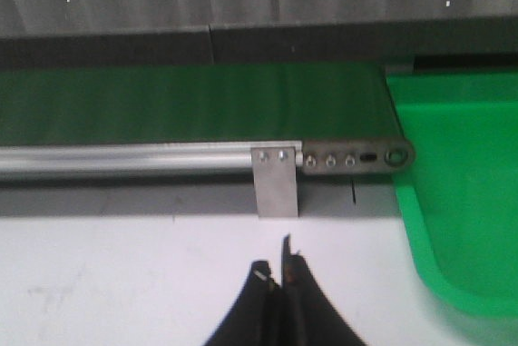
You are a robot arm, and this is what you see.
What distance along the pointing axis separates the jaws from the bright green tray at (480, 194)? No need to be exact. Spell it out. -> twenty-five centimetres
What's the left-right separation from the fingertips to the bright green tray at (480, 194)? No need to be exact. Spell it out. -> right by seventeen centimetres
